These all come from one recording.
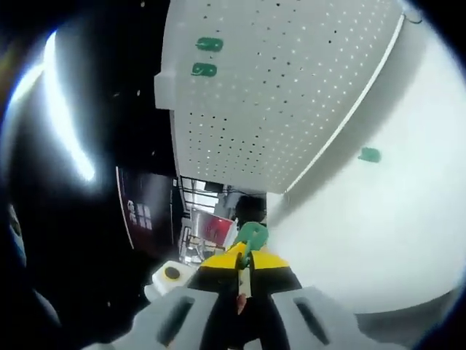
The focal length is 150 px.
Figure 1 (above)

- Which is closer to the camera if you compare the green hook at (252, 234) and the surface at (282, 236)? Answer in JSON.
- {"answer": "green hook at (252, 234)"}
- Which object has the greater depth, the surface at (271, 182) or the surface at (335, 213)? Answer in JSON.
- {"answer": "surface at (271, 182)"}
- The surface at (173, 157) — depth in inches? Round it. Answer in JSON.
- {"answer_in": 182}
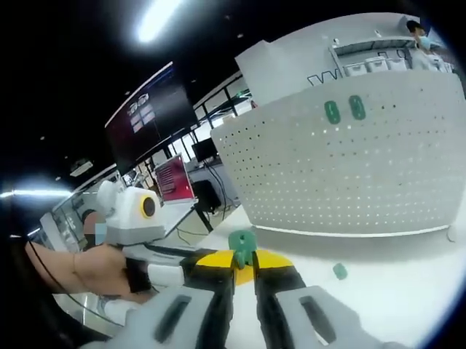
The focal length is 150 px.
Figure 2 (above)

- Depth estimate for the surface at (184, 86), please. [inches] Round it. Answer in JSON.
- {"answer_in": 21}
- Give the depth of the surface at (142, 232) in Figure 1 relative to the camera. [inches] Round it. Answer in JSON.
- {"answer_in": 28}
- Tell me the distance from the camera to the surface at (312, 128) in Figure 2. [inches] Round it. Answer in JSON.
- {"answer_in": 11}
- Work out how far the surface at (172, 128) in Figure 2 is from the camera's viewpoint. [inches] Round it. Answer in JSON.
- {"answer_in": 23}
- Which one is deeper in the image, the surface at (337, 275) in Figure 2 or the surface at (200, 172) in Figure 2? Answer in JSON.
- {"answer": "surface at (200, 172) in Figure 2"}
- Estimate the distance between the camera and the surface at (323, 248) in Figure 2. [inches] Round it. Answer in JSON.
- {"answer_in": 13}
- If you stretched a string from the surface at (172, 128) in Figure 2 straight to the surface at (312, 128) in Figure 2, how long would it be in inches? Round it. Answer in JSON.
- {"answer_in": 22}
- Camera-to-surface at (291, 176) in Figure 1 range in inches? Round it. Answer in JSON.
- {"answer_in": 18}
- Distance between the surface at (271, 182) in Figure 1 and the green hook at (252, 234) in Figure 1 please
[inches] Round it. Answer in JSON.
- {"answer_in": 14}
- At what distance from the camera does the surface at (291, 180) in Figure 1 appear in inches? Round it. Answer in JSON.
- {"answer_in": 19}
